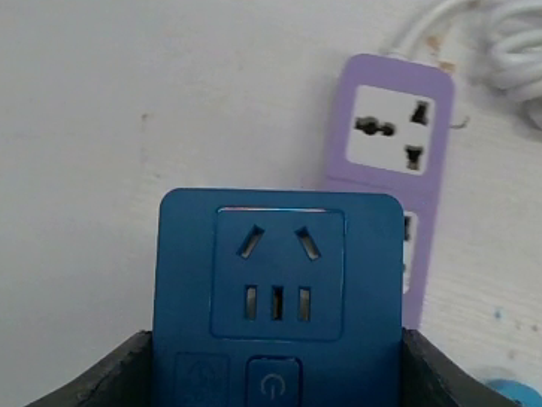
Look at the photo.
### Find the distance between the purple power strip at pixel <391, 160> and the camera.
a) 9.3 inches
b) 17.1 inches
a

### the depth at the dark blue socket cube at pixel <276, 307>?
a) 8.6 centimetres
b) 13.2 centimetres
b

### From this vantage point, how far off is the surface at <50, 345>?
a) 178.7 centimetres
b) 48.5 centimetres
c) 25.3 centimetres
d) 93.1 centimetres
c

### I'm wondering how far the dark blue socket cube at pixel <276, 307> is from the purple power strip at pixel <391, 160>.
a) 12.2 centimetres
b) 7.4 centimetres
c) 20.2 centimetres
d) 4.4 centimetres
a

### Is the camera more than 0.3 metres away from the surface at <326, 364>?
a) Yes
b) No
b

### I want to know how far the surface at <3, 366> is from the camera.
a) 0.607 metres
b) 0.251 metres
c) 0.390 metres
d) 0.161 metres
b

